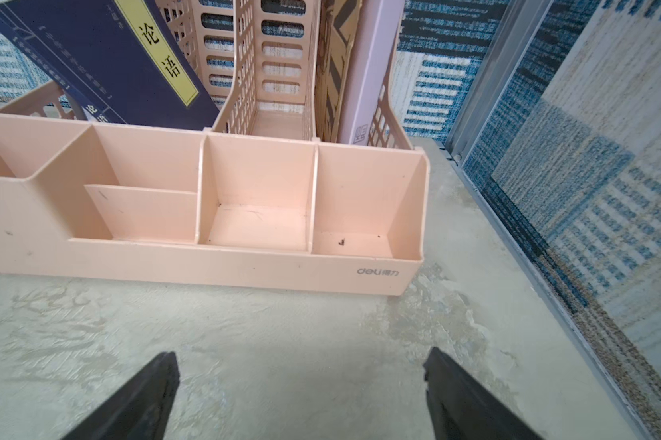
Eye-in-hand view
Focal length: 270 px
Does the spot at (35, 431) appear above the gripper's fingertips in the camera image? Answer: no
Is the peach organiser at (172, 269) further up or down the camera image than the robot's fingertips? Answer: up
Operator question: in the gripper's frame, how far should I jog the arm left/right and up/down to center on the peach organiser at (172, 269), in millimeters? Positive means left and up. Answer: 97, -30
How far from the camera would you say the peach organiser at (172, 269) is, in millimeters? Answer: 197
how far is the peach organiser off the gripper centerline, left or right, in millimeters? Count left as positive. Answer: 97
